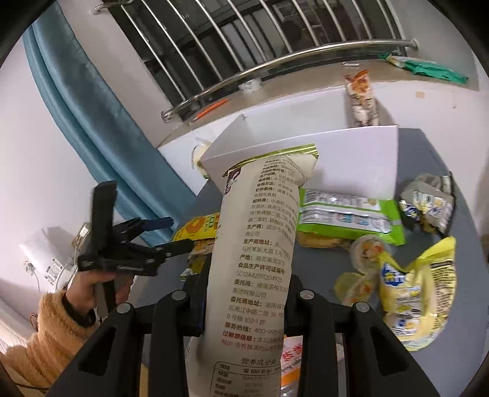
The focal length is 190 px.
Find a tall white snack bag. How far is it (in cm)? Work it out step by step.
Position in the image: (260, 232)
Endpoints: (209, 268), (290, 281)
Apparent size = √((290 − 209)² + (281 − 268)²) = 82 px
True size ≈ 3.9 cm
Distance from the camera = focal length × true size / apparent size = 190 × 3.9 / 82 = 9.0 cm
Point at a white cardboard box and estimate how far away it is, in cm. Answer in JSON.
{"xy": [351, 159], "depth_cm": 19.1}
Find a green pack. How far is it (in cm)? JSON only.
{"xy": [345, 214], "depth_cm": 19.9}
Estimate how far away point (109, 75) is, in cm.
48.4
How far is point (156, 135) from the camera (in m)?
0.728
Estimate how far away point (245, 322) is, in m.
0.067
